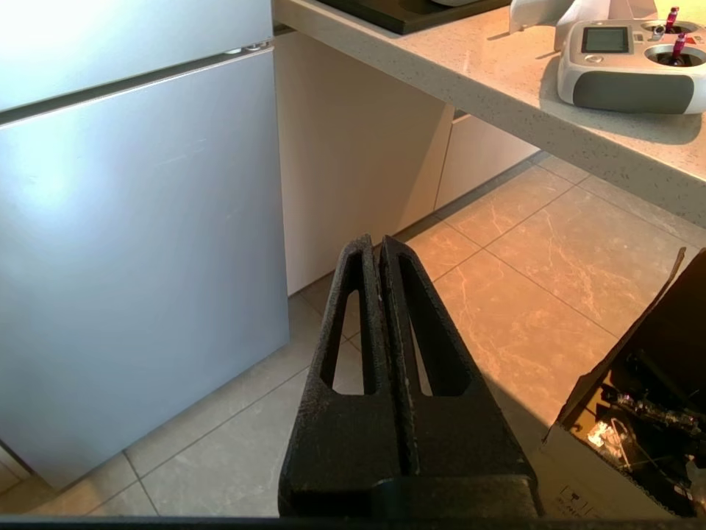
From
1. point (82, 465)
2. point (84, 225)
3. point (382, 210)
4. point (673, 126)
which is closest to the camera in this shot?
point (673, 126)

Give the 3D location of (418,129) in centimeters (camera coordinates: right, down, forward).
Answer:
(16.3, -34.5, 120.2)

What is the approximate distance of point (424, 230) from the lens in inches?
61.36

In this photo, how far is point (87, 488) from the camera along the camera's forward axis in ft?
3.173

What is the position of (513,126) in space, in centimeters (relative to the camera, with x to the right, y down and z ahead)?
(17.4, -15.2, 52.1)

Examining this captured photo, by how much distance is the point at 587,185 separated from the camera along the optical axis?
1.761 m

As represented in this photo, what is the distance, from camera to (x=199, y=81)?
661 mm

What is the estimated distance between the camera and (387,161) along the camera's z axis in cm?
118.8

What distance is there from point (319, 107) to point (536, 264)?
88.5cm

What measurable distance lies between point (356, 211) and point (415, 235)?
368 mm

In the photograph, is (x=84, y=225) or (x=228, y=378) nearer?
(x=84, y=225)

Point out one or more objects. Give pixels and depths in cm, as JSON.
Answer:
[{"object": "open cardboard box", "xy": [696, 398], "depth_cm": 110.2}]

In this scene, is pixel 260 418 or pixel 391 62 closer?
pixel 391 62

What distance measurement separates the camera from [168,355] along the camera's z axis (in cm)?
93.2

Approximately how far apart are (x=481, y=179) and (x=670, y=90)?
1.146m

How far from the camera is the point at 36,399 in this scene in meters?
0.772

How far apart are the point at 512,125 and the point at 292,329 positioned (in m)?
0.876

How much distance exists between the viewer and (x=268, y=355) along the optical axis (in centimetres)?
117.9
